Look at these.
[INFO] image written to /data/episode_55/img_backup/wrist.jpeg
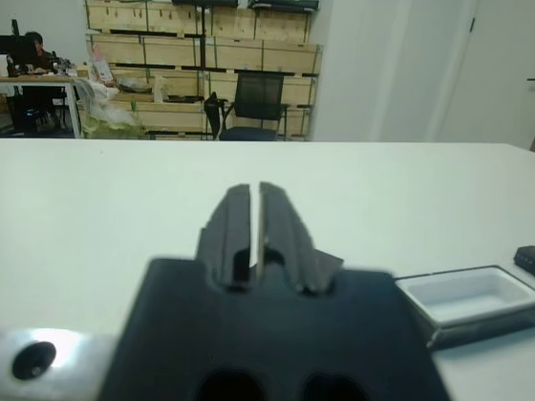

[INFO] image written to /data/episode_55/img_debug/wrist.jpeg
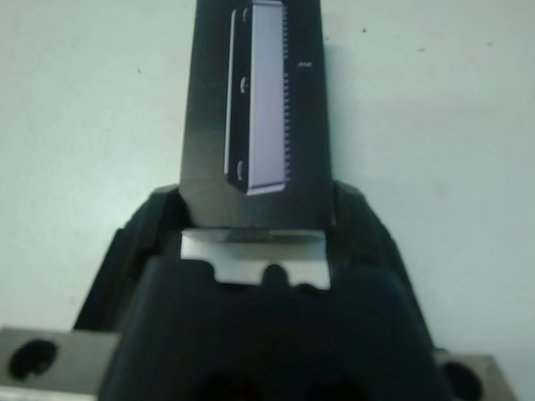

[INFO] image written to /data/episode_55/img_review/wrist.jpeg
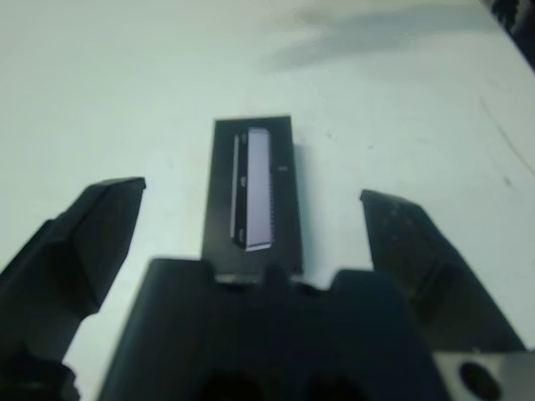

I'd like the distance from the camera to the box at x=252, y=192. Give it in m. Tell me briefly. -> Its depth is about 0.17 m.
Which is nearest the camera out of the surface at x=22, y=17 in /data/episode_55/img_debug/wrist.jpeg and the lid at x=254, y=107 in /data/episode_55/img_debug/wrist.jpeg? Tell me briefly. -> Looks like the lid at x=254, y=107 in /data/episode_55/img_debug/wrist.jpeg.
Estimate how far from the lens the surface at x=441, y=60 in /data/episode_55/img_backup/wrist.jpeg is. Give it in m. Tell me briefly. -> The camera is 2.37 m from the surface at x=441, y=60 in /data/episode_55/img_backup/wrist.jpeg.
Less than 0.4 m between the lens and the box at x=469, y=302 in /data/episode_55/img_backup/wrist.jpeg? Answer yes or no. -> Yes.
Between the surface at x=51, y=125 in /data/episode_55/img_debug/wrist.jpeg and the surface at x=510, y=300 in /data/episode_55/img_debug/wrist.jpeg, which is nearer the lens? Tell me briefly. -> The surface at x=510, y=300 in /data/episode_55/img_debug/wrist.jpeg is closer to the camera.
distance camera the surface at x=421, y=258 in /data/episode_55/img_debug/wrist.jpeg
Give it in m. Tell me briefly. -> About 0.12 m from the camera.
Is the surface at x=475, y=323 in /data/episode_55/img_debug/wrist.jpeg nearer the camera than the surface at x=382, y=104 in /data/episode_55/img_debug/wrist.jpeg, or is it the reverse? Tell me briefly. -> The surface at x=475, y=323 in /data/episode_55/img_debug/wrist.jpeg is the nearer one.
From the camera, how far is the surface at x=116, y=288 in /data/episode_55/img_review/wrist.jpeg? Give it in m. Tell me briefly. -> About 0.17 m.
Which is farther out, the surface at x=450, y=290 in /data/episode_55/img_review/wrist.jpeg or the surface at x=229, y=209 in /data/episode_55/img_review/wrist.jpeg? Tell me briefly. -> The surface at x=229, y=209 in /data/episode_55/img_review/wrist.jpeg is farther.
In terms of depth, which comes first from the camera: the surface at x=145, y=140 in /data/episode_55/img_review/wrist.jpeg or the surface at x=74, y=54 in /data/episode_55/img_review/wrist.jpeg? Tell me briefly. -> The closer one is the surface at x=145, y=140 in /data/episode_55/img_review/wrist.jpeg.
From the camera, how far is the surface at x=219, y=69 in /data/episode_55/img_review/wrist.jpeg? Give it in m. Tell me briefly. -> Its depth is about 0.27 m.
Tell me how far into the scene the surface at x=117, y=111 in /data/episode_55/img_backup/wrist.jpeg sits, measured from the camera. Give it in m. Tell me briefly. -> Estimated at 2.21 m.
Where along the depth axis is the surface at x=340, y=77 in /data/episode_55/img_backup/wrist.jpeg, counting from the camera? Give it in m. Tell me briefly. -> Maybe 2.34 m.
